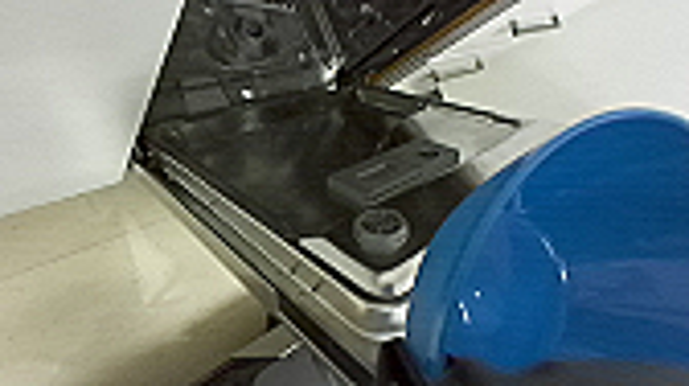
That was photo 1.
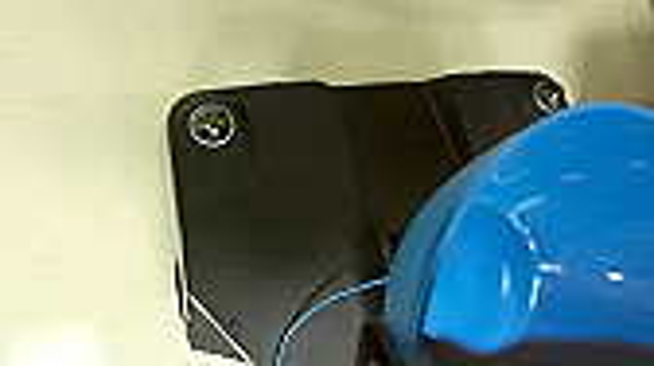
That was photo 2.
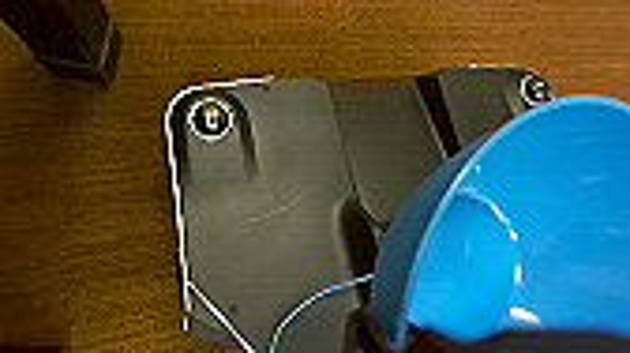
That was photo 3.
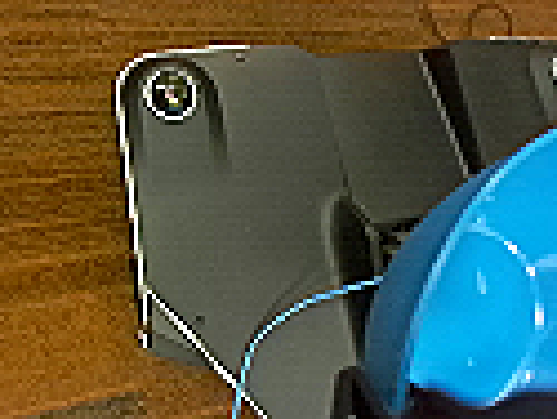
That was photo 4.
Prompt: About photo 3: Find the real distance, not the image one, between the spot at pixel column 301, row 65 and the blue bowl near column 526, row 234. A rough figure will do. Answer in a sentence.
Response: I get 502 mm.

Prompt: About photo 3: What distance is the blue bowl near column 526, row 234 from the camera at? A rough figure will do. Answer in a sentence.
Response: I'd estimate 181 mm.

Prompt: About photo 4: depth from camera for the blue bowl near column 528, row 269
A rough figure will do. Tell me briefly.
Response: 177 mm from the camera.

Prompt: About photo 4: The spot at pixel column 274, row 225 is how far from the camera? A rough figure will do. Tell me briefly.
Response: 423 mm, roughly.

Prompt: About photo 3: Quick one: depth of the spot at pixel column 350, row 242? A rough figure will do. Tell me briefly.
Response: About 433 mm from the camera.

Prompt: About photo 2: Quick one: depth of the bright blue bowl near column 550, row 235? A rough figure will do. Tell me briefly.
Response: Approximately 180 mm.

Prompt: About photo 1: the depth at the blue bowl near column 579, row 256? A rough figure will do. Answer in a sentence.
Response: That's 223 mm.

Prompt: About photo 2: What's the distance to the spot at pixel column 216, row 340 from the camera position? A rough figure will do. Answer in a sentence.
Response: I'd estimate 391 mm.

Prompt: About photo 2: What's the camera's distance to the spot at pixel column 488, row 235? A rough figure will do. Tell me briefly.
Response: Close to 181 mm.

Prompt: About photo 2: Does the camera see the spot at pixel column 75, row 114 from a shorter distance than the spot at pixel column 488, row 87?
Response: No

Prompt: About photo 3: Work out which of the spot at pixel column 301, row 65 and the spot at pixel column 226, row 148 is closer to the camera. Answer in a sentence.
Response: It looks like the spot at pixel column 226, row 148 is nearer.

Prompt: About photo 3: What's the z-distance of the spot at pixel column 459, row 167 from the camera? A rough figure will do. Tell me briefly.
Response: 119 mm or so.

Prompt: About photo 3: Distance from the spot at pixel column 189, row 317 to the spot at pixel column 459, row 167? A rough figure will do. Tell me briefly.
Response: 385 mm or so.

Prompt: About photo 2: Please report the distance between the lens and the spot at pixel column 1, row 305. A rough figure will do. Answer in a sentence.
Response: That's 592 mm.

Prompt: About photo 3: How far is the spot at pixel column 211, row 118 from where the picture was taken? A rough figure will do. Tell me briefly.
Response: Roughly 431 mm from the viewpoint.

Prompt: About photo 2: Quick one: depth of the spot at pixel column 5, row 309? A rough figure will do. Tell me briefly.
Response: 592 mm from the camera.

